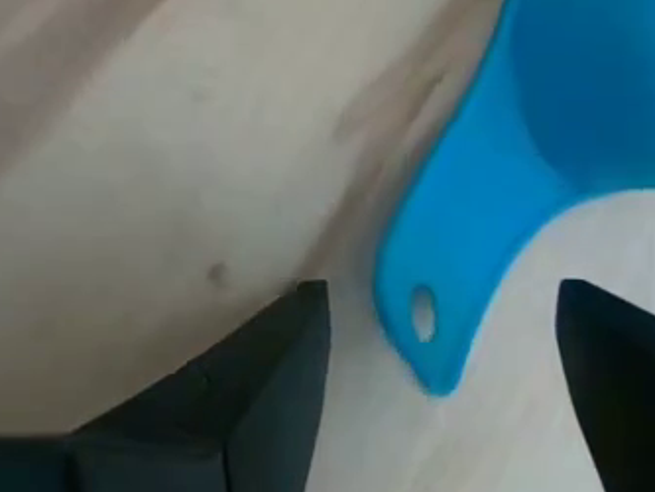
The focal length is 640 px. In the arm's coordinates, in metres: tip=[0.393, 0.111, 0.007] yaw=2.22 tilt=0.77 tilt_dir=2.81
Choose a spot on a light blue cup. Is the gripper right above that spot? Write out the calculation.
Light blue cup: pixel (626, 97)
Going straight down, the gripper lands at: (399, 297)
Error right in the image ≈ 0.040 m
Error up in the image ≈ 0.040 m
Image right, in the arm's axes = (cos(yaw), sin(yaw)) = (cos(2.22), sin(2.22)) = (-0.605, 0.797)
Image up, in the arm's axes = (-sin(yaw), cos(yaw)) = (-0.797, -0.605)
Move = error right × image right + error up × image up = 0.040 × (-0.605, 0.797) + 0.040 × (-0.797, -0.605) = (-0.056, 0.008) m
New position = tip + move = (0.393, 0.111) + (-0.056, 0.008) = (0.337, 0.119) m
Length of the move = √((-0.056)² + 0.008²) = 0.057 m
Lined up (within 0.02 m)? 0.057 ≥ 0.02, so no
